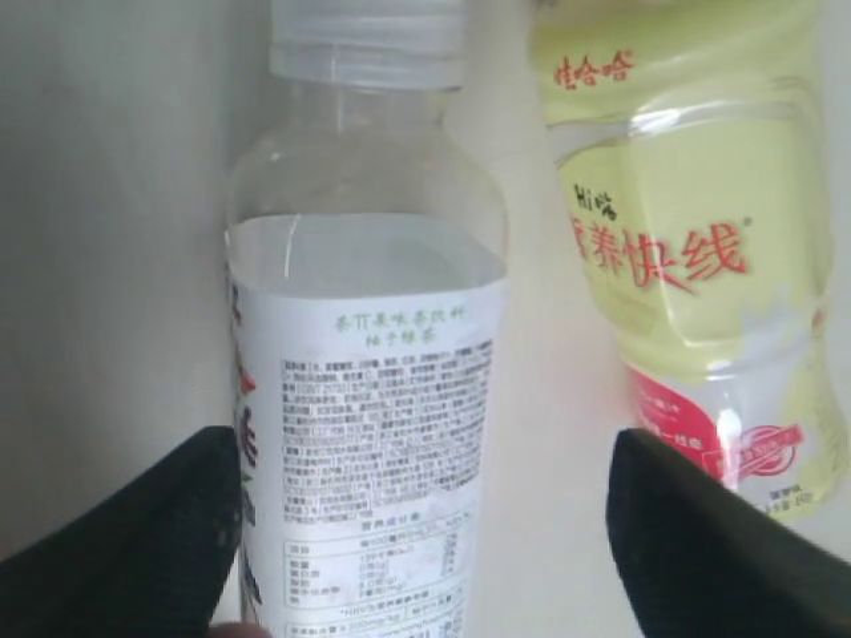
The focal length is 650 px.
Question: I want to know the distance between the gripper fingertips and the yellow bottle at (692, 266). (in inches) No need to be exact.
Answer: 3 inches.

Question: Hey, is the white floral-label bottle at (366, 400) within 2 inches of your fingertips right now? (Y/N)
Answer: Y.

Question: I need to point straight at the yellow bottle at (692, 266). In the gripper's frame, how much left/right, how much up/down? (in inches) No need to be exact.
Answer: Right: 3 inches / up: 1 inch.

